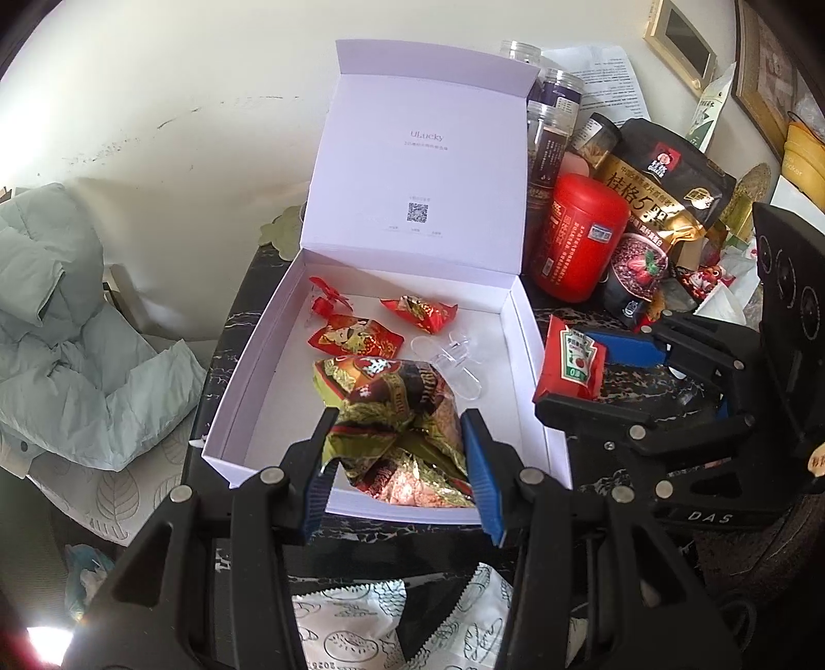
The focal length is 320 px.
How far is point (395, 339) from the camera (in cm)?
28.3
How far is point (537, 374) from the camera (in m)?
0.24
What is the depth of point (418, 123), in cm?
28.8
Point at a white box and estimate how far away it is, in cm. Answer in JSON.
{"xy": [425, 124], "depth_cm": 28.8}
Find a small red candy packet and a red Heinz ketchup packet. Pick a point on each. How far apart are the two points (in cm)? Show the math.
Small red candy packet: pixel (431, 317), depth ~ 29.7 cm
Red Heinz ketchup packet: pixel (574, 356), depth ~ 14.2 cm
Offset in the image plane ~ 6.4 cm
Depth offset = 29.7 - 14.2 = 15.5 cm
Total distance = sqrt(offset in the image plane**2 + depth offset**2) = sqrt(6.4**2 + 15.5**2) = 16.8 cm
